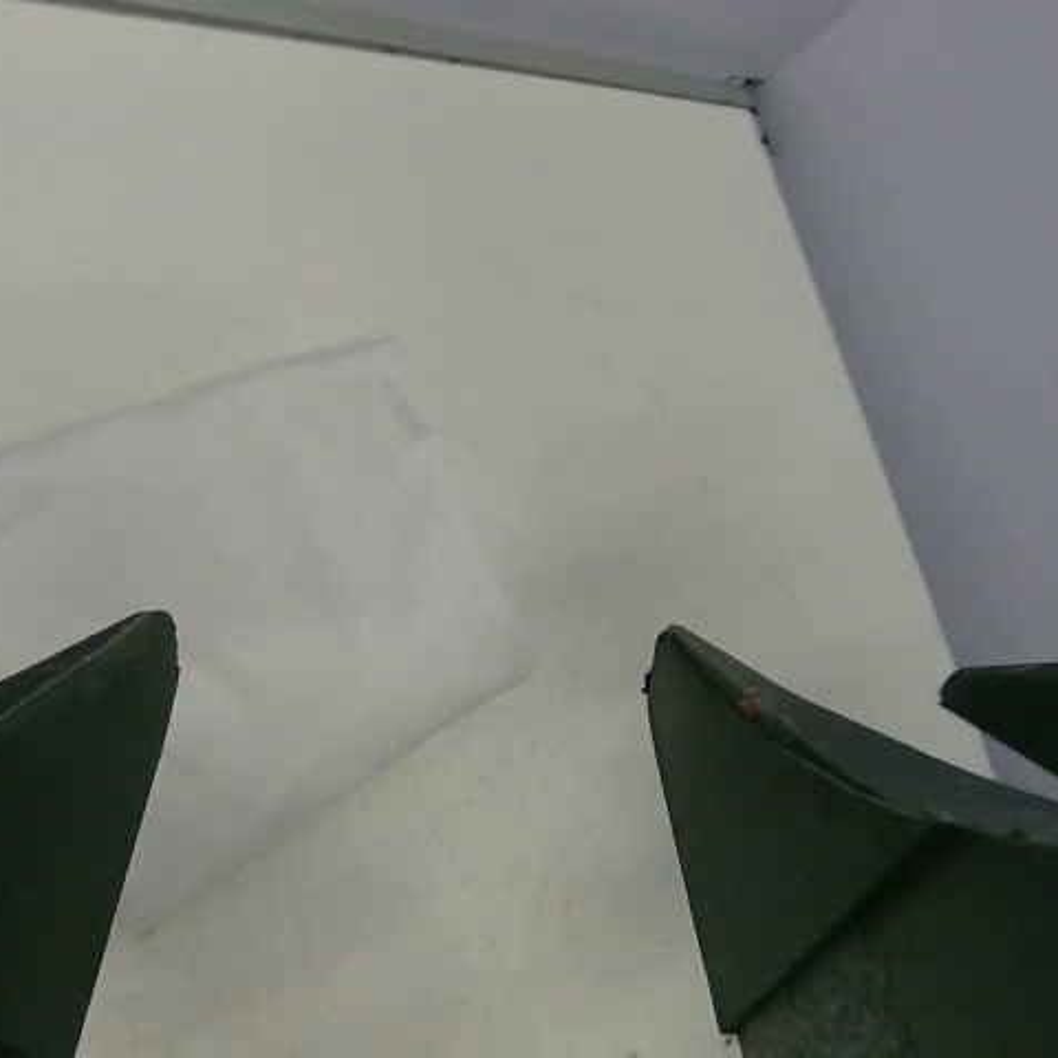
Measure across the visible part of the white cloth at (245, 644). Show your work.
True span ≈ 19.9 cm
Opposite edges: (141, 408), (318, 810)
Apparent span = sqrt((318 - 141)^2 + (810 - 408)^2) = 439 px
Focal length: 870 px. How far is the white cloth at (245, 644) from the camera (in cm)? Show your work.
Distance from the camera = focal length * true span / apparent span = 870 * 19.9 / 439 = 39.4 cm
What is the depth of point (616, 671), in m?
0.506
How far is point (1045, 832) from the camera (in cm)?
6.3
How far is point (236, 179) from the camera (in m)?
0.457
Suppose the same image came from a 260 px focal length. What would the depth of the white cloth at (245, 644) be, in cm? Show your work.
Distance from the camera = focal length * true span / apparent span = 260 * 19.9 / 439 = 11.8 cm
